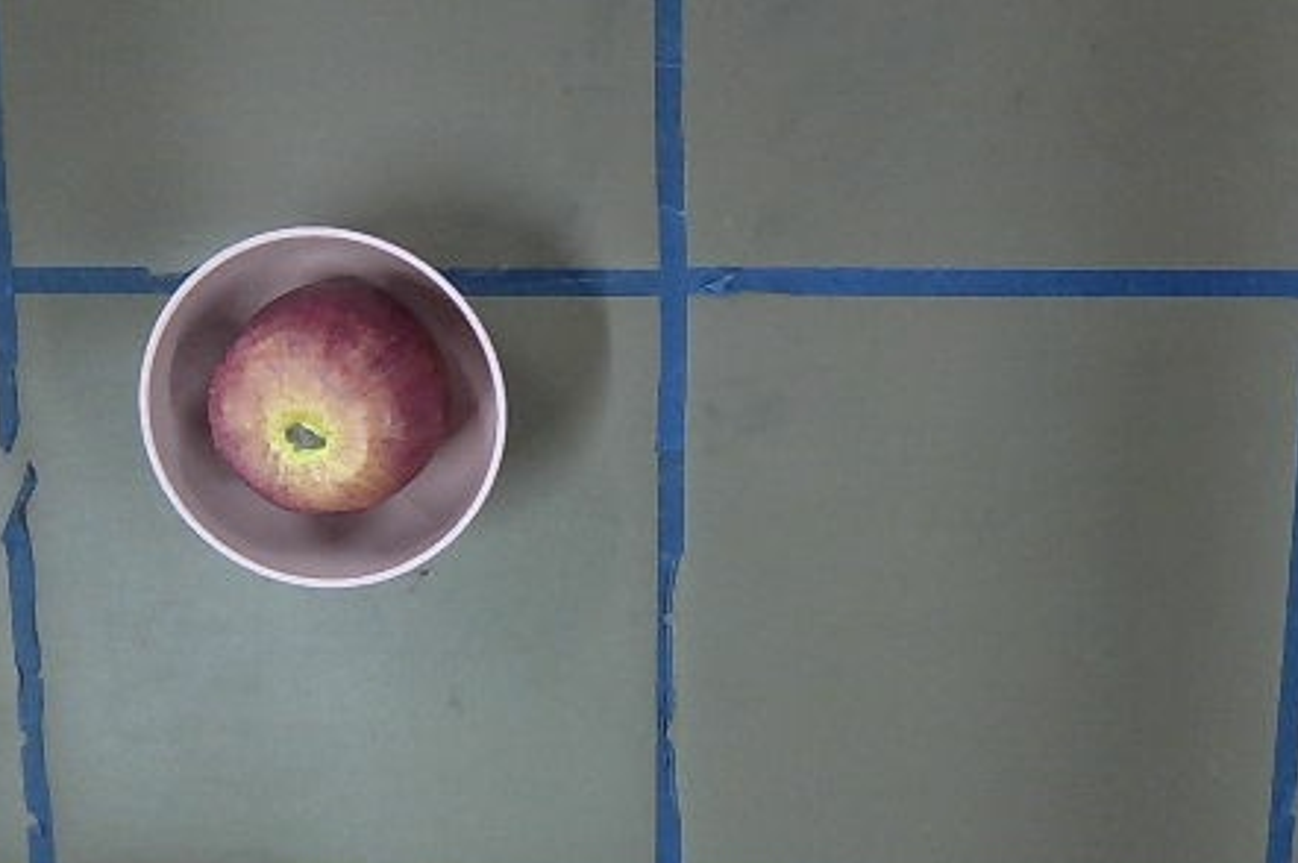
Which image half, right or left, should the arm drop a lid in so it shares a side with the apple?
left

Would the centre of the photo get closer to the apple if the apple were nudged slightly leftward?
no

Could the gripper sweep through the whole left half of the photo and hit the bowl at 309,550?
yes

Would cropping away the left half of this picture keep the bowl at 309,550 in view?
no

